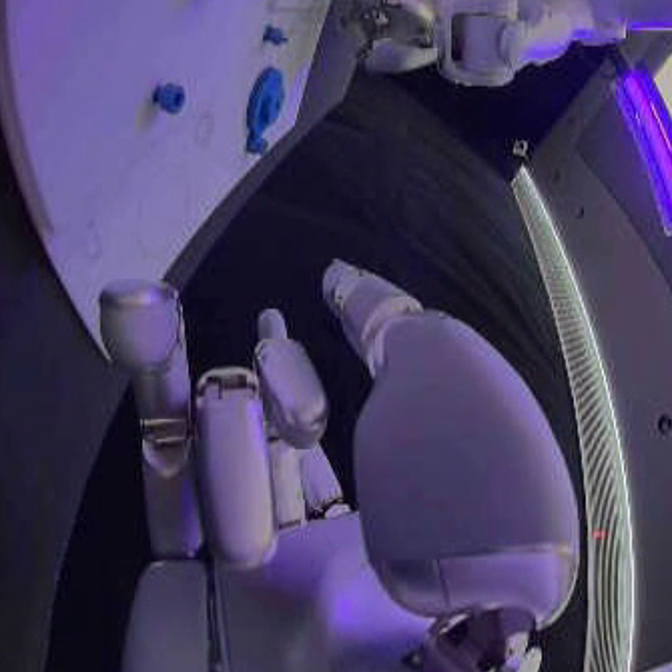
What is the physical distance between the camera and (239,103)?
213 mm

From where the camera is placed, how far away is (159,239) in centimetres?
19.0

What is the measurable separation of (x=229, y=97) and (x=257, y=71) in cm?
4.6

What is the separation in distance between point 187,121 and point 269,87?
11.8 centimetres

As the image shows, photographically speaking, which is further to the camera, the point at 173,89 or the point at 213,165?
the point at 213,165

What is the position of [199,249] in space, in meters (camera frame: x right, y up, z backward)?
(-0.161, 0.083, -0.291)

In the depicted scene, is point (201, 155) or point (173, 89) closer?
point (173, 89)

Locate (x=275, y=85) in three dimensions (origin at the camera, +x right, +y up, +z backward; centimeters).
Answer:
(-6.7, 21.5, -24.1)

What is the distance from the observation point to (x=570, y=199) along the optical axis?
1.807 metres

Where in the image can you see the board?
(101, 59)

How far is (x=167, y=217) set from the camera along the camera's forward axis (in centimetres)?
18.9

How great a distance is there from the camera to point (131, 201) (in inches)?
5.38

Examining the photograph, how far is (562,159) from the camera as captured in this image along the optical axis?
1.913m

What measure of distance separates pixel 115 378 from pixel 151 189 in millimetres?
138

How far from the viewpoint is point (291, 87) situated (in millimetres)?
314

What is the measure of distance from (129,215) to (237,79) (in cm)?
13.3

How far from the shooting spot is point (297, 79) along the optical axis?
12.54 inches
